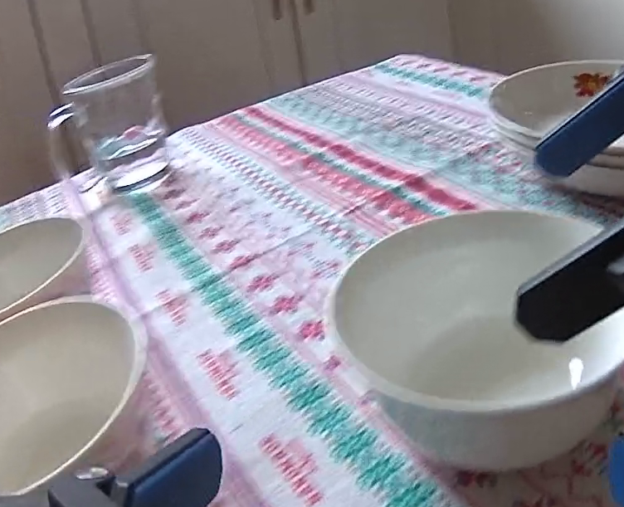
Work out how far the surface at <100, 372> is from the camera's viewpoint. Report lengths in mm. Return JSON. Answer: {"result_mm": 252}
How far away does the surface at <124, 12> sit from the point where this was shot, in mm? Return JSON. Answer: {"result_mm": 983}
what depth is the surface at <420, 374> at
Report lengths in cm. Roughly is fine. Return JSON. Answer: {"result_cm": 23}
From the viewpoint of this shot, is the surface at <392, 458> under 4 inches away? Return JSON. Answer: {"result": false}
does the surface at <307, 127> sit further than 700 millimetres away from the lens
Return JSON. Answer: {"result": false}
